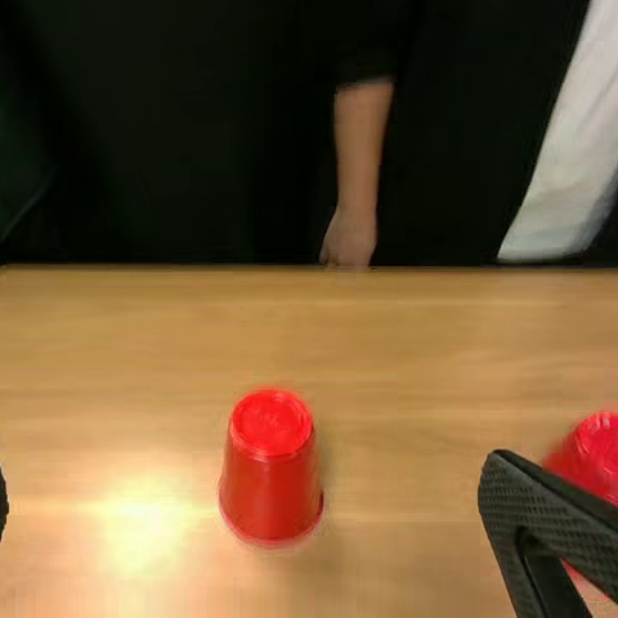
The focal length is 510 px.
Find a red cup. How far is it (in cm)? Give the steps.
Pixel: (272, 501)
Endpoints: (223, 468), (317, 468)
Size in pixels = 317 − 223 = 94 px
True size ≈ 7.2 cm
Depth = focal length × true size / size in pixels = 510 × 7.2 / 94 = 39.1 cm
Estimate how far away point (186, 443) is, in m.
0.488
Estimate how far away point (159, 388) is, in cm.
54.1
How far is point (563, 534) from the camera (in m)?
0.063
